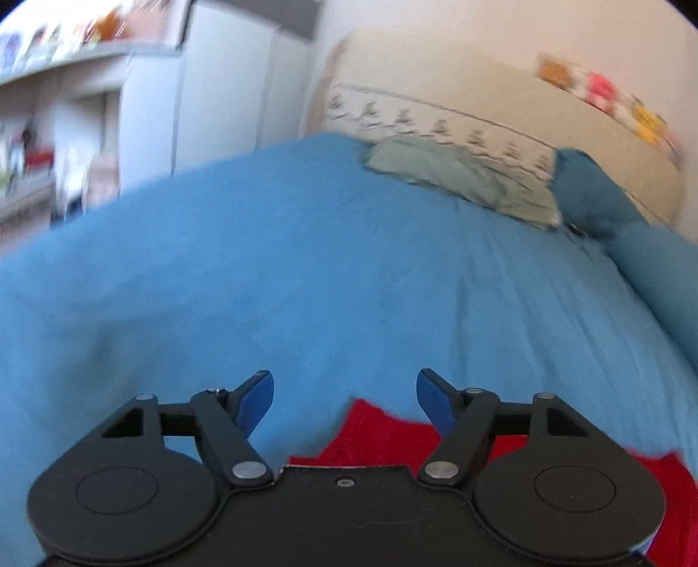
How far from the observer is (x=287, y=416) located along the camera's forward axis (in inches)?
8.69

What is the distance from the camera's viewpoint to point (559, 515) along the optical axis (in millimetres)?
40

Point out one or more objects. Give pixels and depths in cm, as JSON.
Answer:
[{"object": "darker blue cushion", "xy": [589, 192], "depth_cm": 92.5}, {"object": "crumpled pale green cloth", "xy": [463, 179], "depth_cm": 90.4}]

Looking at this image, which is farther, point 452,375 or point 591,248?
point 591,248

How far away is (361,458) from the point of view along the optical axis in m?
0.204

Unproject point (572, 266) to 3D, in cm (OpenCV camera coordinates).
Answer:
(54.5, -8.9, 64.3)

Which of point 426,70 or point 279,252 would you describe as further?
point 426,70

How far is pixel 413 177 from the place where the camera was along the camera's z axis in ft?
3.021

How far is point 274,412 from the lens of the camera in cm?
22.1

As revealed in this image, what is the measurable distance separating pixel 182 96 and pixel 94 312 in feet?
2.412

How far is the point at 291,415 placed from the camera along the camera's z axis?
223mm

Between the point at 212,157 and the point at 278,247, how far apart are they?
0.729 metres

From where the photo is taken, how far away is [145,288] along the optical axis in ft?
0.961

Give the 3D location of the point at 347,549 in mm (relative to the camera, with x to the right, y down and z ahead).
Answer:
(0, 39, 41)

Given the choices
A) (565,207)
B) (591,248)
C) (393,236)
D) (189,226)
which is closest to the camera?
(189,226)

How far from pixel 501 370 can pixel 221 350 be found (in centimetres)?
27.5

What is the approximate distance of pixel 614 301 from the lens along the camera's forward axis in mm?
537

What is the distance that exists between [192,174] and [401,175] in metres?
0.609
